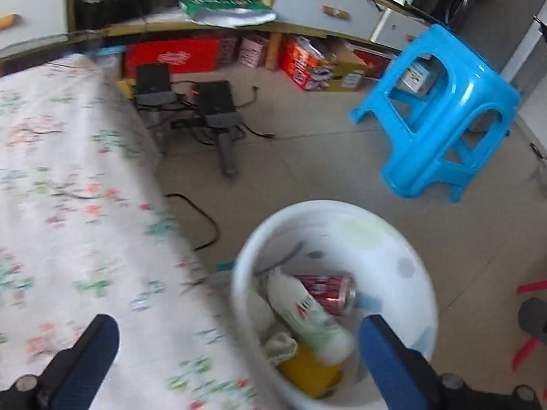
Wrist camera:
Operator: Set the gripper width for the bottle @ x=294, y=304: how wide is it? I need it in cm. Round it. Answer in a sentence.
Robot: That'd be about 4 cm.
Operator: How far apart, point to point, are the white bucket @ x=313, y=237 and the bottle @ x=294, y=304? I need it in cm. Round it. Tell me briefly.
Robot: 7 cm
